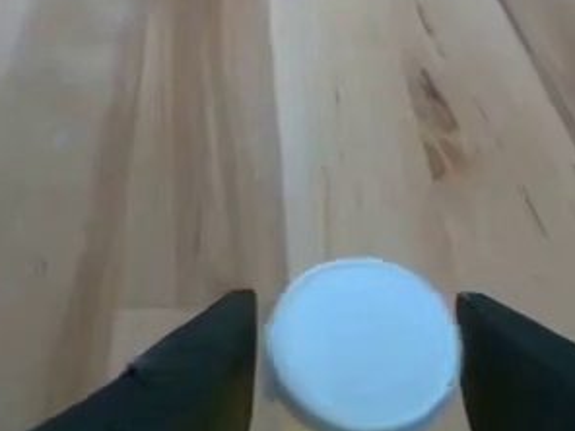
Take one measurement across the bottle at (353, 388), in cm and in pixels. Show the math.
Actual span ≈ 2.4 cm
Opposite edges: (279, 396), (457, 377)
Span in pixels = sqrt((457 - 279)^2 + (396 - 377)^2) = 179 px
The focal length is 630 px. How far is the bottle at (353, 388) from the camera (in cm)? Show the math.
Distance = focal length * actual span / span in pixels = 630 * 2.4 / 179 = 8.4 cm
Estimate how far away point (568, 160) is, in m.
0.194
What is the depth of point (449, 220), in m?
0.178
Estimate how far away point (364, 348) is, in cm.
8.5
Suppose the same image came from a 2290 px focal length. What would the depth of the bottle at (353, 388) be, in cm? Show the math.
Distance = focal length * actual span / span in pixels = 2290 * 2.4 / 179 = 30.7 cm
